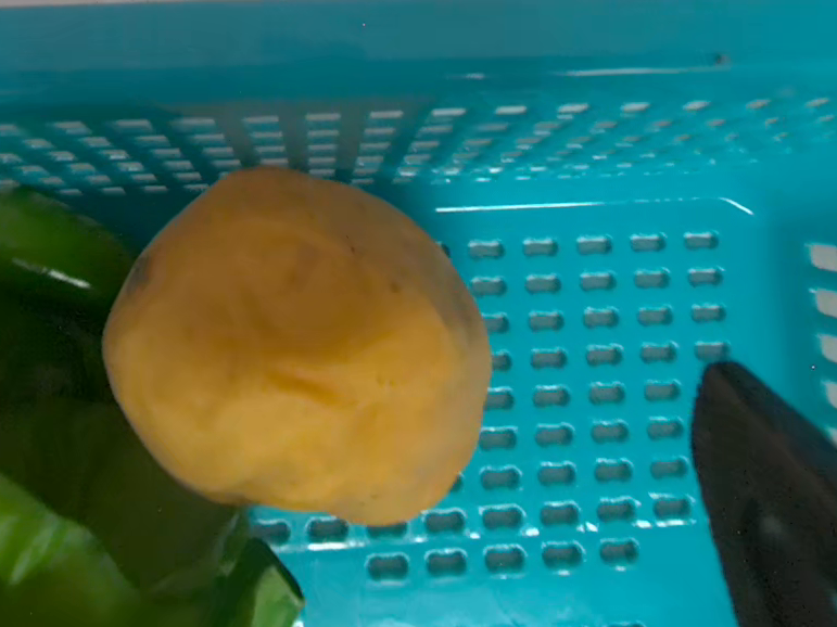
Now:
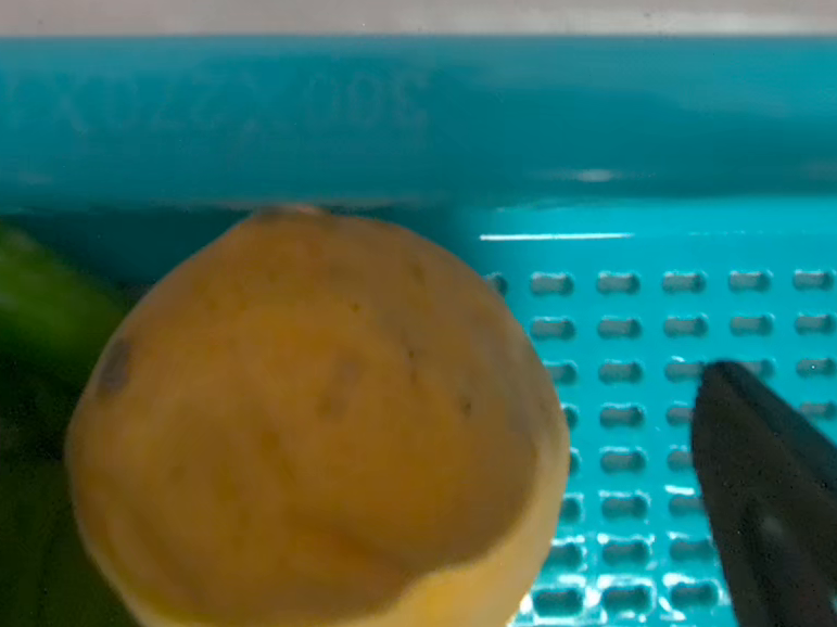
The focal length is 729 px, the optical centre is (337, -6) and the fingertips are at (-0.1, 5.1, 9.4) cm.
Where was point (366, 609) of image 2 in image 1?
[326, 426]
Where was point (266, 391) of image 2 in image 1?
[249, 274]
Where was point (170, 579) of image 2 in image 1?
[184, 411]
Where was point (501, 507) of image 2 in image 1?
[419, 361]
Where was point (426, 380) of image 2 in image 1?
[364, 267]
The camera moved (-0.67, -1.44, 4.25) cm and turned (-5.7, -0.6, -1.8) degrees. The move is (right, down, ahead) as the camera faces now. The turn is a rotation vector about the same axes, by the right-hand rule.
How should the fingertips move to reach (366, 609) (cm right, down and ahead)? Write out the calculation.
In image 1: (326, 426)
Lens distortion: small
Without the rotation = (326, 426) rotated by (5.7, 0.6, 1.8) degrees = (322, 333)
Shift in y = 333 - 609 = -276 px
Pixels from centre = 333 - (-6) = 339 px
Depth = (focal length × move down - pixels from centre × move ahead) / shift = (729 × (-1.44) - 339 × 4.25) / (-276) = (-1049.76 - 1440.75) / (-276) = -2490.51 / (-276) = 9.0 cm
Right of the camera ≈ 0.4 cm
Down from the camera ≈ 7.1 cm
From the fingertips = (right, down, depth) - fingertips = (0.4, 7.1, 9.0) - (-0.1, 5.1, 9.4) = (0.5, 2.0, -0.4) cm
Between the fingers? maybe
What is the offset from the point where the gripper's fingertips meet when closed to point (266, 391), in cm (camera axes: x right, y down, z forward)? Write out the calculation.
In image 1: (249, 274)
Lens distortion: small
Without the rotation = (249, 274) rotated by (5.7, 0.6, 1.8) degrees = (252, 191)
Shift in y = 191 - 391 = -200 px
Pixels from centre = 191 - (-6) = 197 px
Depth = (focal length × move down - pixels from centre × move ahead) / shift = (729 × (-1.44) - 197 × 4.25) / (-200) = (-1049.76 - 837.25) / (-200) = -1887.01 / (-200) = 9.4 cm
Right of the camera ≈ -0.9 cm
Down from the camera ≈ 4.8 cm
From the fingertips = (right, down, depth) - fingertips = (-0.9, 4.8, 9.4) - (-0.1, 5.1, 9.4) = (-0.8, -0.3, 0.0) cm
Between the fingers? yes
